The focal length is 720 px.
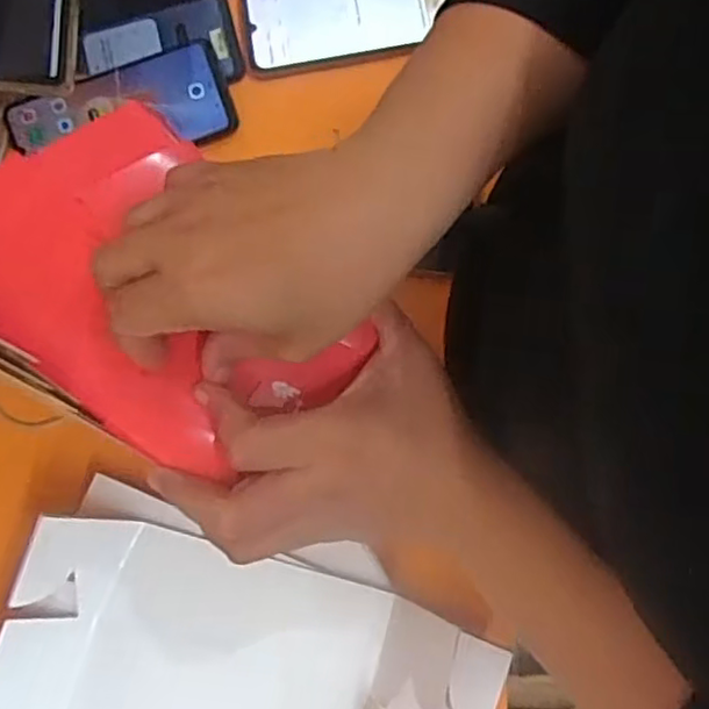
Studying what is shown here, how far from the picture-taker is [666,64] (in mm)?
364

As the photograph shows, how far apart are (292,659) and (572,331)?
271 millimetres

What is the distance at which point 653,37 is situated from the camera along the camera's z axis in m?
0.36

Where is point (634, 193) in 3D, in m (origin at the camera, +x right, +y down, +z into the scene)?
(0.170, -0.099, 0.414)

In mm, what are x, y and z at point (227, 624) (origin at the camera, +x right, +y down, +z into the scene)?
(-77, 167, 492)

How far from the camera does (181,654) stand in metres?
0.49

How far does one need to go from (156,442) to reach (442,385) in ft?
0.43

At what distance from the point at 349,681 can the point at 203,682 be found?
0.09 metres

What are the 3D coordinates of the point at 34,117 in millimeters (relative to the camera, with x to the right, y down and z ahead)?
(-238, -182, 550)

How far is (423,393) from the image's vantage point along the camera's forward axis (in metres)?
0.34

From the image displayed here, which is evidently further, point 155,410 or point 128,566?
point 128,566

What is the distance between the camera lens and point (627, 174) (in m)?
0.41

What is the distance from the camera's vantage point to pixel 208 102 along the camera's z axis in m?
0.54

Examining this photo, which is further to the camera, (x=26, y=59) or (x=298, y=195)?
(x=26, y=59)

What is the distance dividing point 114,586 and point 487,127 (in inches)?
14.55

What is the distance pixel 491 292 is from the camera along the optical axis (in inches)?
17.90

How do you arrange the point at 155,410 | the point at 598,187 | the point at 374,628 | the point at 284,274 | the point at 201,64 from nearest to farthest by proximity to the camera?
the point at 284,274 < the point at 155,410 < the point at 598,187 < the point at 374,628 < the point at 201,64

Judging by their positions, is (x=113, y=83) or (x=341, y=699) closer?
(x=341, y=699)

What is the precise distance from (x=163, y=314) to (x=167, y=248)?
0.03m

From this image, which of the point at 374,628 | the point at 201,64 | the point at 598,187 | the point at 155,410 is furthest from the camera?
the point at 201,64

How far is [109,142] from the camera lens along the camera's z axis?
0.34 m

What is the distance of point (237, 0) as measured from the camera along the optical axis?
1.805ft

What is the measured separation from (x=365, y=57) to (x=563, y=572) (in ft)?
1.30
